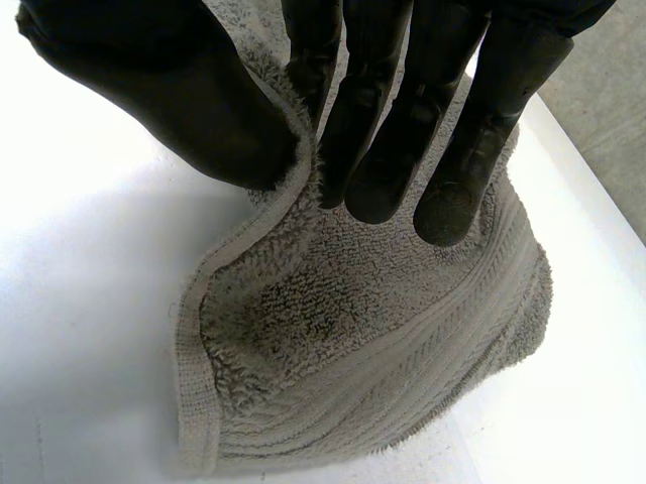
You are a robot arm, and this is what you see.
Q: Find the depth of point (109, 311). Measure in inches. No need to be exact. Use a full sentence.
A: Point (109, 311) has a depth from the camera of 5 in.
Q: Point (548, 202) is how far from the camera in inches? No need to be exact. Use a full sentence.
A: The depth at point (548, 202) is 17 in.
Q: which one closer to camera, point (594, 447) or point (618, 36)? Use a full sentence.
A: For point (594, 447) versus point (618, 36), closer to the camera is point (594, 447).
